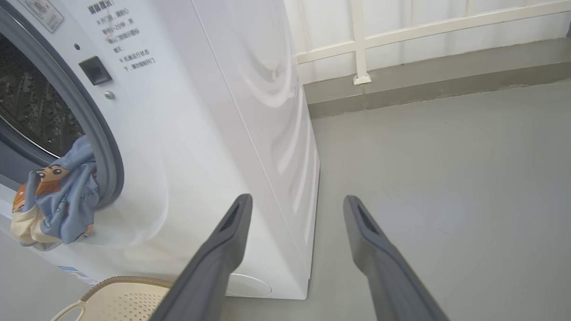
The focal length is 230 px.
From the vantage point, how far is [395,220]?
0.50 meters

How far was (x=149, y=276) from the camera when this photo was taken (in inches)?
17.51

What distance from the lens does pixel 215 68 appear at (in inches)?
8.22

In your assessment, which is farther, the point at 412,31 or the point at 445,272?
the point at 412,31

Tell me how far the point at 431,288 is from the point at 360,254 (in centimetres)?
41.6

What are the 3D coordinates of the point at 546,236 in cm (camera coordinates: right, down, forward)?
(47.0, 13.7, 37.8)

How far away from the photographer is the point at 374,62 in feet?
3.14

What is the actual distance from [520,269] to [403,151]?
1.245ft

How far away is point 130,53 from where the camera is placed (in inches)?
6.62

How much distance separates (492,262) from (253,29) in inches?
21.15

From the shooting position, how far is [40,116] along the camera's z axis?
43.3 cm

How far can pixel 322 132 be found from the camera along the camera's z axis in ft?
2.88

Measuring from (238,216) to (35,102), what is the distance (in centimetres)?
60.9

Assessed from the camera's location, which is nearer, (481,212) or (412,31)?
(481,212)

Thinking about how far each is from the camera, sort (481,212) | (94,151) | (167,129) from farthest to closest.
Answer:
(481,212) > (94,151) > (167,129)

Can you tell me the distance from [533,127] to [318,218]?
0.64m

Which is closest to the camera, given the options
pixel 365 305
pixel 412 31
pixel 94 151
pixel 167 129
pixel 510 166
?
pixel 167 129

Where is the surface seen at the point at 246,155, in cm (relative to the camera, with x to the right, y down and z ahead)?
(-4.1, -0.5, 25.0)

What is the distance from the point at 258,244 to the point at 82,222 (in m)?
0.23

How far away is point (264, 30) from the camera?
0.34 metres

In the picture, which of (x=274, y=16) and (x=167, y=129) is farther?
(x=274, y=16)

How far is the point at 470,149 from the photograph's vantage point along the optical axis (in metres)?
0.60

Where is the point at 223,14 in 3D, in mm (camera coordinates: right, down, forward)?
(-61, -145, 228)
